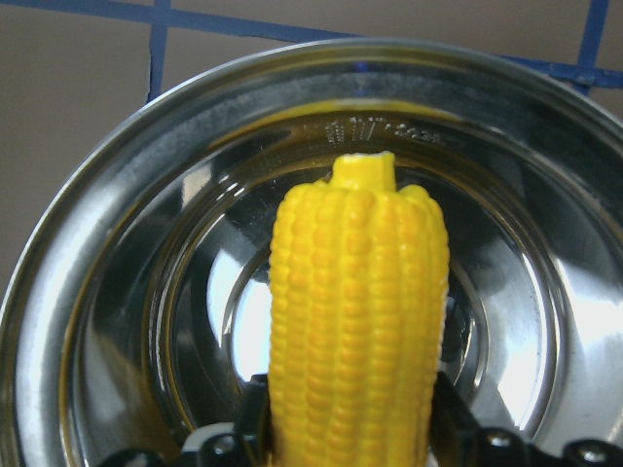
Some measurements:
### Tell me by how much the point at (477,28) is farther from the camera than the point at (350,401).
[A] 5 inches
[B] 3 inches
[A]

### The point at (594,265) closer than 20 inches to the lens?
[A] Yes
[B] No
[A]

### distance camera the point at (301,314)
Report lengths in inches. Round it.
5 inches.

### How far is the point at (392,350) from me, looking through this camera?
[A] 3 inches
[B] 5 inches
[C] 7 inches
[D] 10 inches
[B]

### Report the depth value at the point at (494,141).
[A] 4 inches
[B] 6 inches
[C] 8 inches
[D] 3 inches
[B]

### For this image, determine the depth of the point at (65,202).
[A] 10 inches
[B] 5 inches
[B]

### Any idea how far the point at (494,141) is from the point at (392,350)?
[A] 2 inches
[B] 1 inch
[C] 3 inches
[C]

